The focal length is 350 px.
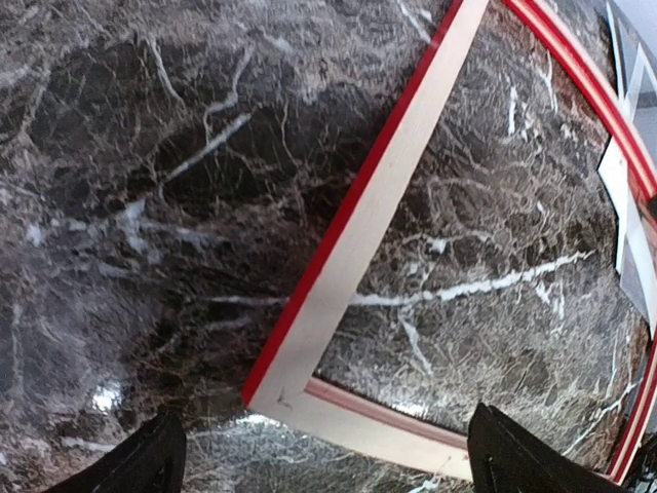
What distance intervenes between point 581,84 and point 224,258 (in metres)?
0.32

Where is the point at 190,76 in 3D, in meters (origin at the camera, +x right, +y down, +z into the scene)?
(-0.054, -0.072, 0.129)

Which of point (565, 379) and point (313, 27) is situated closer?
point (313, 27)

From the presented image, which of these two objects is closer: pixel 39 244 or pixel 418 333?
pixel 39 244

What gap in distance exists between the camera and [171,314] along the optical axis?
4.90 inches

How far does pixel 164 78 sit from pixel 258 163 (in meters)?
0.06

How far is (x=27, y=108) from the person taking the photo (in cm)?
10.4

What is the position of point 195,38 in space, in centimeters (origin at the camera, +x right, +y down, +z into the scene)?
(-5.4, -9.2, 13.0)

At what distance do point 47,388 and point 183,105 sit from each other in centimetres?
12.9

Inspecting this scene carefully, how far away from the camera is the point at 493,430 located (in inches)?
3.04

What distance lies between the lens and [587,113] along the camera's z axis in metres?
0.24

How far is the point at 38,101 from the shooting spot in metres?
0.11

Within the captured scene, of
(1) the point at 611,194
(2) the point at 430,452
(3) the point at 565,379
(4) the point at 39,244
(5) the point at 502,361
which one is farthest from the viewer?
(1) the point at 611,194

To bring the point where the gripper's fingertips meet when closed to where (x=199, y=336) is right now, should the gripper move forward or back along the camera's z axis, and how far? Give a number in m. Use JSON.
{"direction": "forward", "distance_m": 0.035}

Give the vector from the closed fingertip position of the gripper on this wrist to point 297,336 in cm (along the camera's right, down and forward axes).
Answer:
(-1.0, -2.3, 2.8)

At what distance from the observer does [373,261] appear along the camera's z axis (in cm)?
15.3

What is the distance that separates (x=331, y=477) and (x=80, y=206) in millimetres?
161

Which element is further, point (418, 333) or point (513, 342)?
point (513, 342)

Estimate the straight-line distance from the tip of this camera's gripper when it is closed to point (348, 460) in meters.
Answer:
0.07

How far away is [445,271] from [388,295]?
1.36 inches

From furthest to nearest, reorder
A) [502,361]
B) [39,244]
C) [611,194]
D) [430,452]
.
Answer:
[611,194] > [502,361] > [430,452] > [39,244]

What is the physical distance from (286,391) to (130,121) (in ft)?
0.39

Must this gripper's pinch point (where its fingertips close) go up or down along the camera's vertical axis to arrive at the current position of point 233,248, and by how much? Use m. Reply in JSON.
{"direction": "up", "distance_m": 0.054}

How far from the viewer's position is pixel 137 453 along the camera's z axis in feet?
0.22

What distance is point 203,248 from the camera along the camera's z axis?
0.13m

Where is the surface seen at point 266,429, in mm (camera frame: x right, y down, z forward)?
(-22, 77, 134)

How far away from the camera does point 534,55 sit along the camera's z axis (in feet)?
0.69
